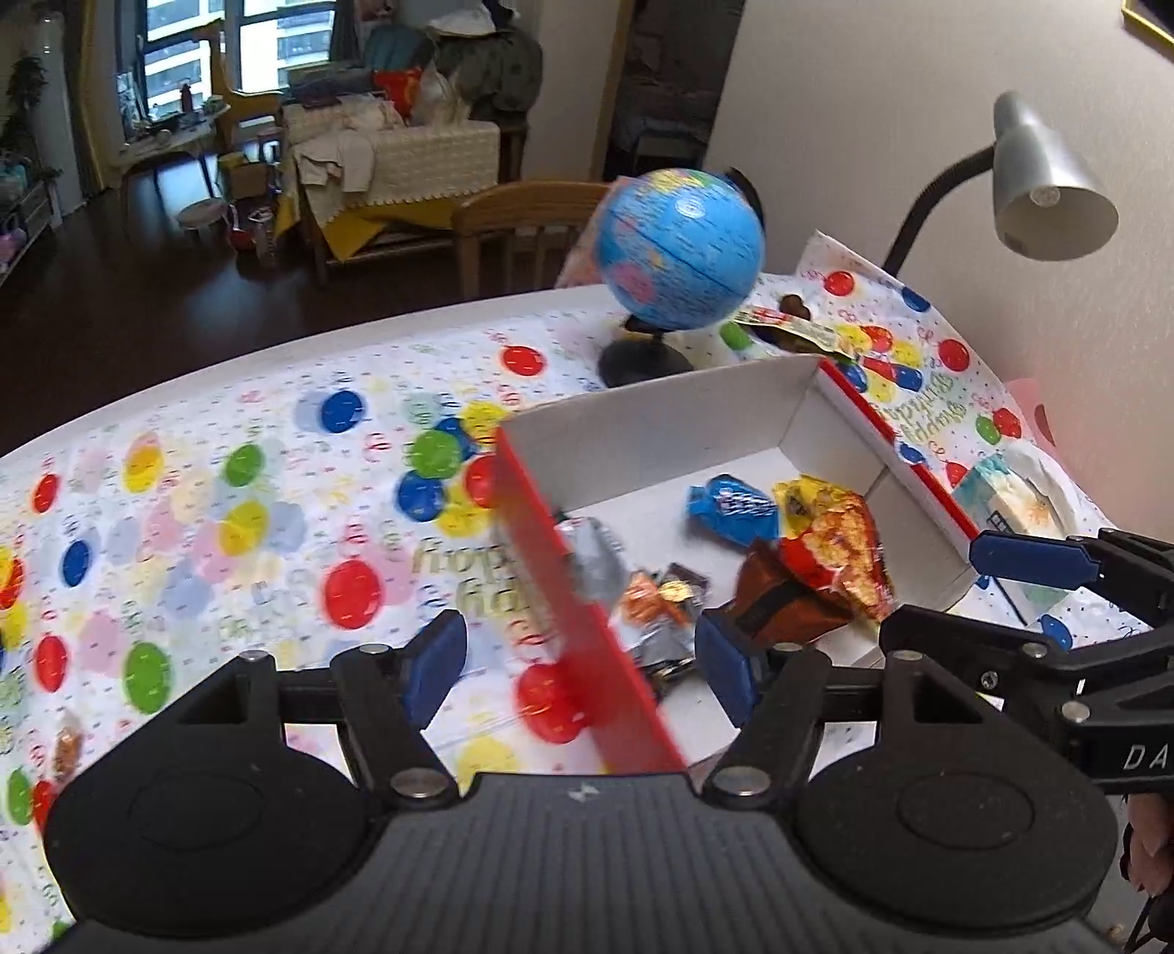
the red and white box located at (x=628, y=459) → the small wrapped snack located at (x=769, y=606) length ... 15.7 cm
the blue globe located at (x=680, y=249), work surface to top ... 19.9 cm
